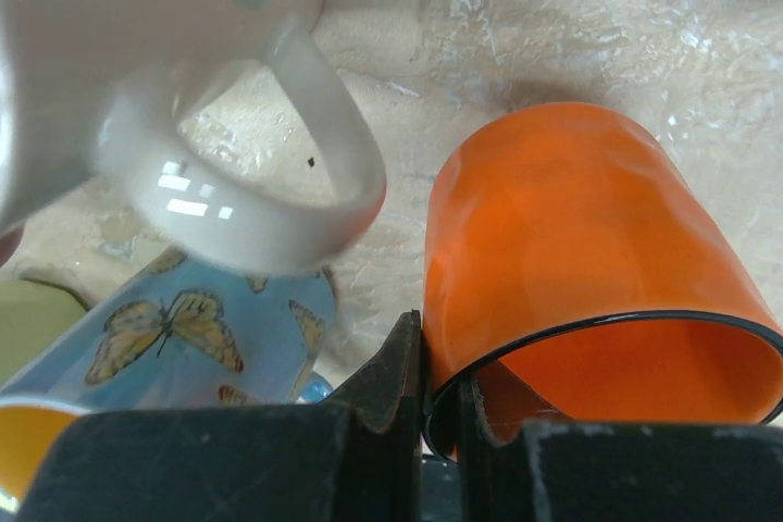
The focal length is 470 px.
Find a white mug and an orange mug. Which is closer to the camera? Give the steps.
White mug: pixel (95, 67), depth ~ 6.6 cm
Orange mug: pixel (594, 305), depth ~ 9.8 cm
Compare the depths: 6.6 < 9.8
Closer: white mug
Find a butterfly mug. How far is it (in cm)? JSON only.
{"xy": [203, 337], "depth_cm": 15.9}
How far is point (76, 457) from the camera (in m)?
0.036
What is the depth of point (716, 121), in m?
0.175
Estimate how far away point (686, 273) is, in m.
0.103
